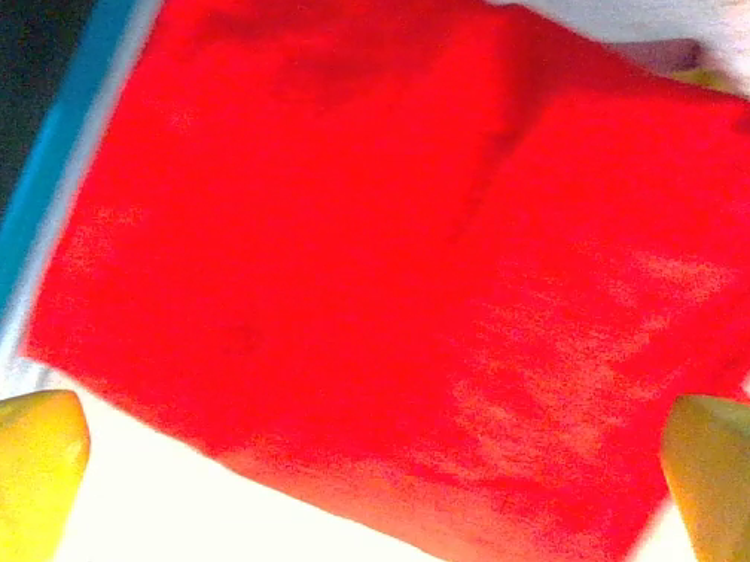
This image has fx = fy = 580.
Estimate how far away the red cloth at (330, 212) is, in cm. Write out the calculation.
Actual size ~ 23.6 cm
Opposite edges: (115, 115), (730, 394)
Size in pixels = sqrt((730 - 115)**2 + (394 - 115)**2) = 675 px
Depth = focal length * actual size / size in pixels = 580 * 23.6 / 675 = 20.3 cm
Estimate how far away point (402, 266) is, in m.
0.20
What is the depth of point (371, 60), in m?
0.20
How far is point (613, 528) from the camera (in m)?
0.21
